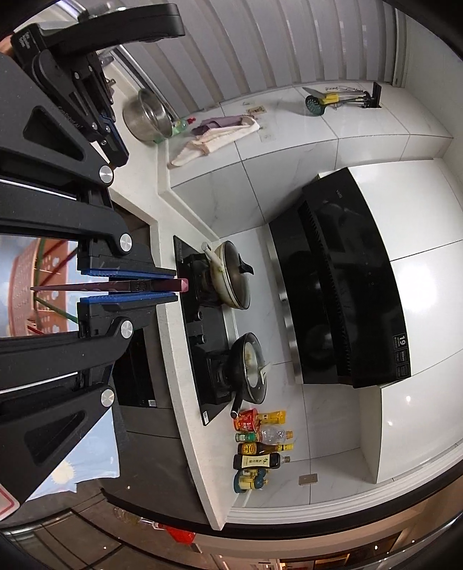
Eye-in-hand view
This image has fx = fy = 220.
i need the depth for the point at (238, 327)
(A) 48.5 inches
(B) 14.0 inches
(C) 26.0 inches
(A)
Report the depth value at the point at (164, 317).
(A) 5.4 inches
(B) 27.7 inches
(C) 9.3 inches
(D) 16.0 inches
(B)
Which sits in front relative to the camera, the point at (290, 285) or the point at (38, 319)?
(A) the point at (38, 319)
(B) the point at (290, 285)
(A)
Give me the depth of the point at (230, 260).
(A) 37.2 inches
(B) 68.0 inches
(A)
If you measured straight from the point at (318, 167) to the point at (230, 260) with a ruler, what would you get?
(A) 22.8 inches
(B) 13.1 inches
(A)
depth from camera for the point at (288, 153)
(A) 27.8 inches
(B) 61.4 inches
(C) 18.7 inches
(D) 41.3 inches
(A)
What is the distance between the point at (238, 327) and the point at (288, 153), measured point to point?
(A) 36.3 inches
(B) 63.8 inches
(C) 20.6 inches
(A)
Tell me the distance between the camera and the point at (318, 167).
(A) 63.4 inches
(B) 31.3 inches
(B)
